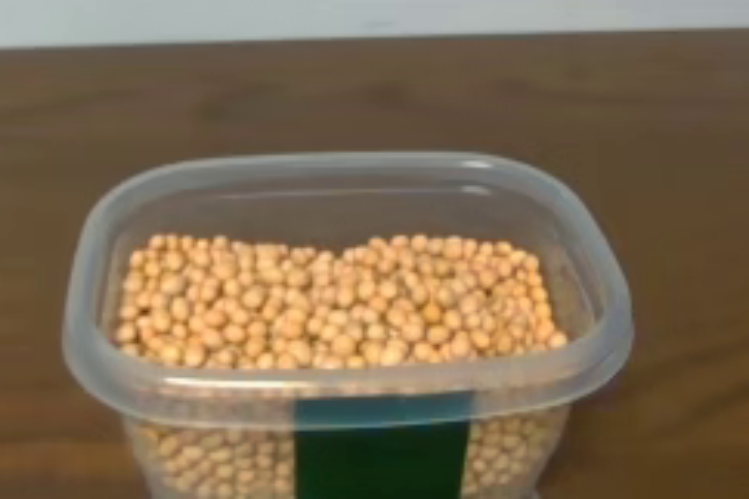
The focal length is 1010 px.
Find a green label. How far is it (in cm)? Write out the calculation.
Position in the image: (376, 466)
Edge pixels: (297, 456), (463, 468)
Size in pixels = √((463 − 297)² + (468 − 456)²) = 166 px
Actual size ≈ 4.6 cm
Depth = focal length × actual size ÷ size in pixels = 1010 × 4.6 ÷ 166 = 28.0 cm
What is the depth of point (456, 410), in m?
0.26
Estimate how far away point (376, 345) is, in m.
0.29
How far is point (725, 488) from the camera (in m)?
0.31
